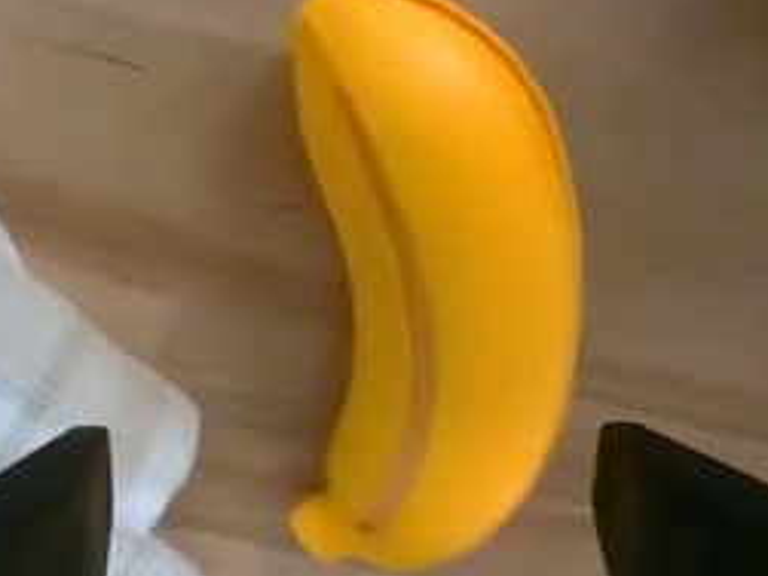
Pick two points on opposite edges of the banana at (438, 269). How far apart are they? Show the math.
True span ≈ 3.3 cm
Opposite edges: (347, 269), (579, 269)
Span in the image = 579 - 347 = 232 px
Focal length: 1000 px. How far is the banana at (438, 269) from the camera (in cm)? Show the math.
Distance from the camera = focal length × true span / span in the image = 1000 × 3.3 / 232 = 14.2 cm
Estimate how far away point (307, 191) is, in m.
0.17
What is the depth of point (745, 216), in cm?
16.9
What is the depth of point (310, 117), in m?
0.14
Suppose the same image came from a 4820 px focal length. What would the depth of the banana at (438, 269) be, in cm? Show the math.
Distance from the camera = focal length × true span / span in the image = 4820 × 3.3 / 232 = 68.6 cm
